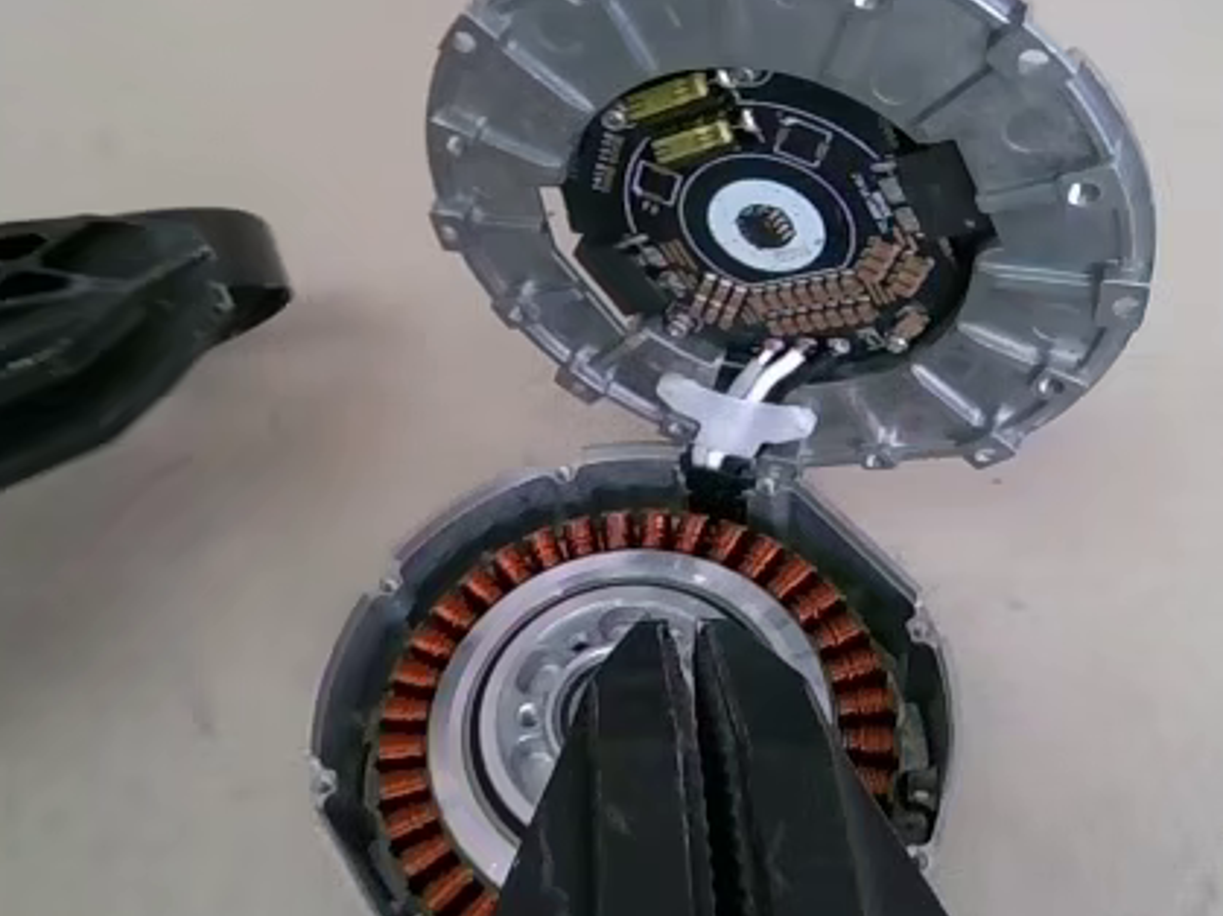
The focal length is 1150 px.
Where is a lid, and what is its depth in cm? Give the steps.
Location: (772, 167)
Edges: (436, 180), (1148, 180)
Size in the image = 1148 − 436 = 712 px
Real size ≈ 8.7 cm
Distance = focal length × real size ÷ size in the image = 1150 × 8.7 ÷ 712 = 14.1 cm
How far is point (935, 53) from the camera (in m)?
0.12
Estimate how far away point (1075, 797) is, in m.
0.17
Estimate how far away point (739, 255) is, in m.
0.15
